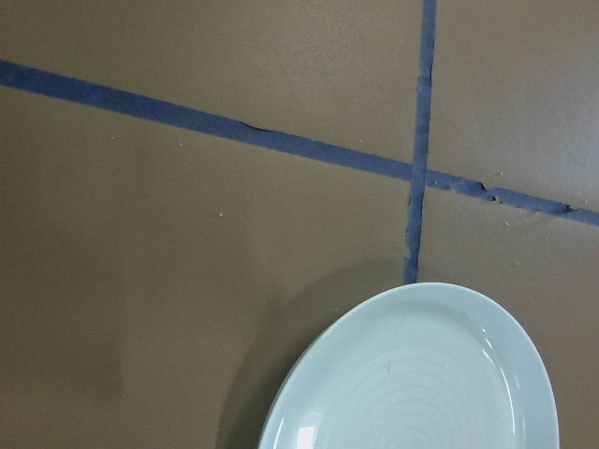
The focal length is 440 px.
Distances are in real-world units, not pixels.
Judging from the image, how far is the spot at x=83, y=202 from the spot at x=366, y=219? A rough figure will do.
roughly 13cm

Judging from the image, how far is the spot at x=106, y=86 from the spot at x=550, y=369? A rough figure will do.
roughly 30cm

Judging from the image, how far is the spot at x=74, y=180 from the spot at x=503, y=432? A rough figure will do.
roughly 27cm

camera to the spot at x=449, y=302 distance pls
A rough figure will do.
roughly 23cm

From the camera, how far is the spot at x=550, y=369? A rough figure will do.
roughly 28cm

How far away from the viewer does the spot at x=74, y=180 sit? A rough figure will do.
roughly 17cm

